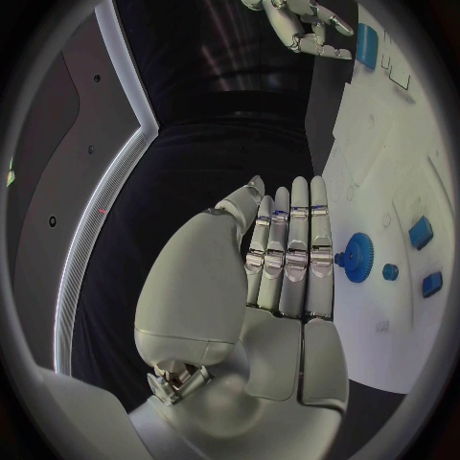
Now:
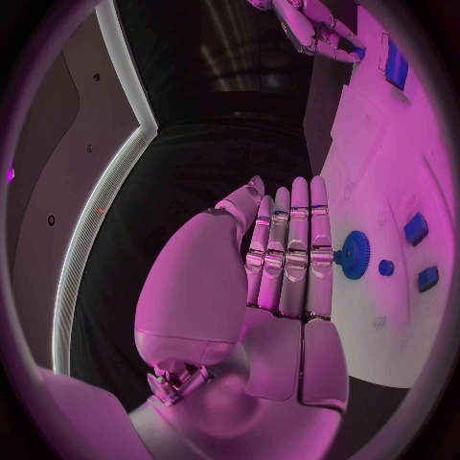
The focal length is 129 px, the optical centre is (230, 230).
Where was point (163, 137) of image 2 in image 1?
[164, 137]
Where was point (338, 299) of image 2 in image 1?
[340, 302]
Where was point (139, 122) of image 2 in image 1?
[140, 122]
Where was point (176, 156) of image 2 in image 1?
[177, 156]
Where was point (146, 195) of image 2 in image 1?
[147, 196]
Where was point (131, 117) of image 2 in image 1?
[132, 117]
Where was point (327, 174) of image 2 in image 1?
[329, 175]
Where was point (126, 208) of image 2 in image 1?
[127, 208]
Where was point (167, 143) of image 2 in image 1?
[168, 143]
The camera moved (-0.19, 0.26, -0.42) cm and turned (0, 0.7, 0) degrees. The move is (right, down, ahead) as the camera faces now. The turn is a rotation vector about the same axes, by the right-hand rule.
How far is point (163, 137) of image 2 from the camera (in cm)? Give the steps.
Same point in image 1: (164, 137)
Lens distortion: too large to triangulate
Estimated depth ≈ 120.7 cm
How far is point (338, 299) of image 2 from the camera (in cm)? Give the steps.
Same point in image 1: (340, 302)
Lens distortion: too large to triangulate
Estimated depth ≈ 17.9 cm
